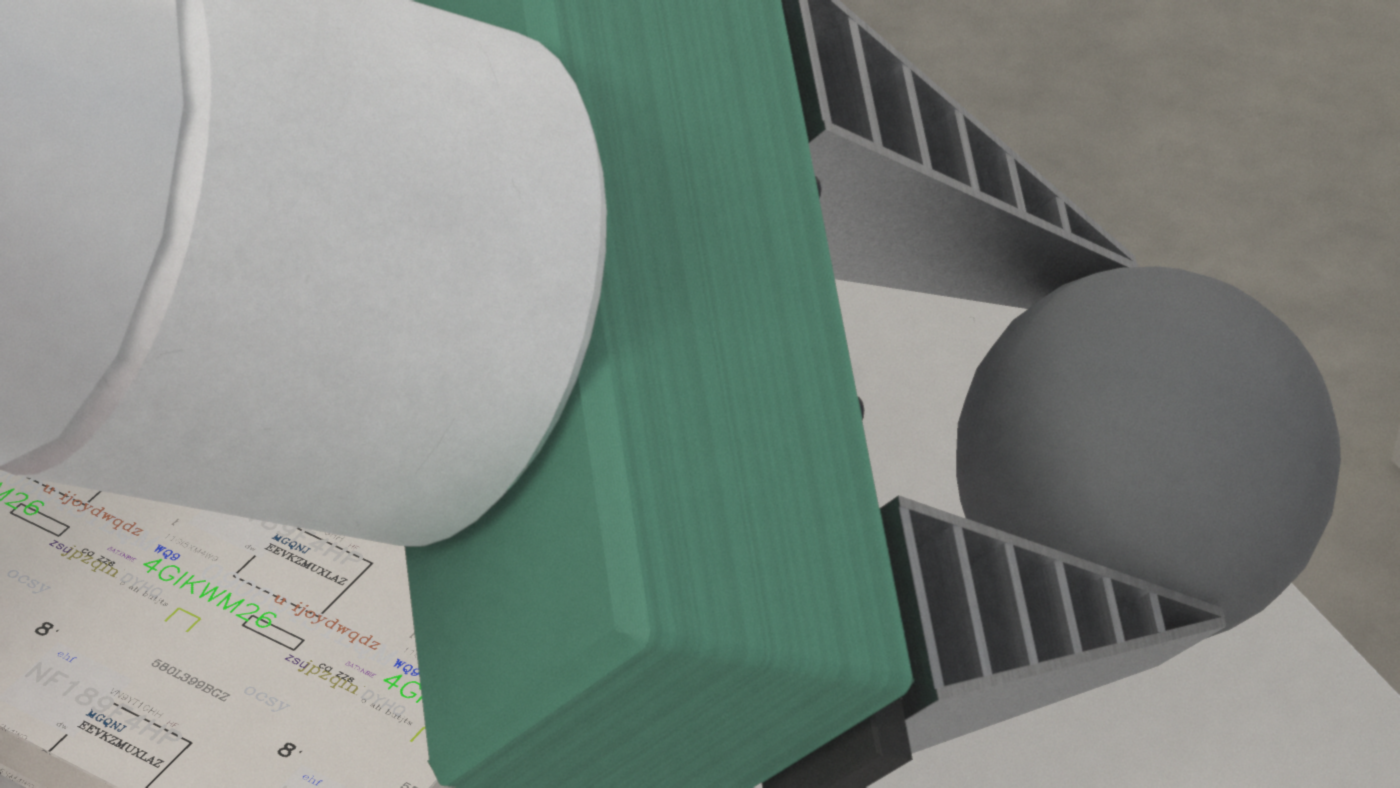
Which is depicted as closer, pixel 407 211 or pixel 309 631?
pixel 407 211

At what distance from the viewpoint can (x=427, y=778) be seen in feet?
2.400

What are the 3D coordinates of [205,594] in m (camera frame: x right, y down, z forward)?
(-0.119, 0.048, 0.773)

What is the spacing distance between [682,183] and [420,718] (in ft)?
1.173

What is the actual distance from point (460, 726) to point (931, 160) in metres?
0.126

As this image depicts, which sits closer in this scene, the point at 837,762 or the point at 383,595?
the point at 837,762

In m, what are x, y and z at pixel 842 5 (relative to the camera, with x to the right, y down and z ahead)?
(0.020, -0.055, 0.458)

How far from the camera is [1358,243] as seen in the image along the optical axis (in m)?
2.392

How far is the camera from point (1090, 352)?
45.8cm

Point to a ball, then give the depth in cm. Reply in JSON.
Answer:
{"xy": [1155, 436], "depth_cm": 45.2}

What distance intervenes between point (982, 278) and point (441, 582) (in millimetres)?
118

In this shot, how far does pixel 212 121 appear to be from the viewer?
1.151 feet

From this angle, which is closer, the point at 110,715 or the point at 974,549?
the point at 974,549

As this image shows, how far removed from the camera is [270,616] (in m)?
0.769

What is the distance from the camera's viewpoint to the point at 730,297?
0.404 meters

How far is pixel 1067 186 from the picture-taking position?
7.974ft

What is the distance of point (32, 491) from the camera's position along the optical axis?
79.8 cm

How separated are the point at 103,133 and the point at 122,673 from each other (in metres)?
0.425
